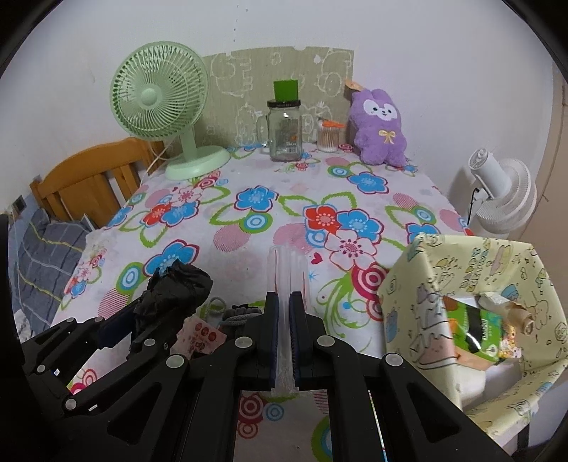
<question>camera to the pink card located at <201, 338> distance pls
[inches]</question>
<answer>About 6 inches</answer>
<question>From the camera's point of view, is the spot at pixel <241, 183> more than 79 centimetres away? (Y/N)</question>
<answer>N</answer>
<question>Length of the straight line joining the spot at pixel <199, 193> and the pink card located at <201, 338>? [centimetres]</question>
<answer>About 31 centimetres</answer>
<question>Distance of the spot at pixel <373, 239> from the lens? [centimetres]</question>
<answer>About 28 centimetres</answer>
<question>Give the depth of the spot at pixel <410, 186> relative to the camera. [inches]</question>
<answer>About 15 inches</answer>
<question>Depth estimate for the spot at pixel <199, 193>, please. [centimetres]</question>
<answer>About 39 centimetres</answer>
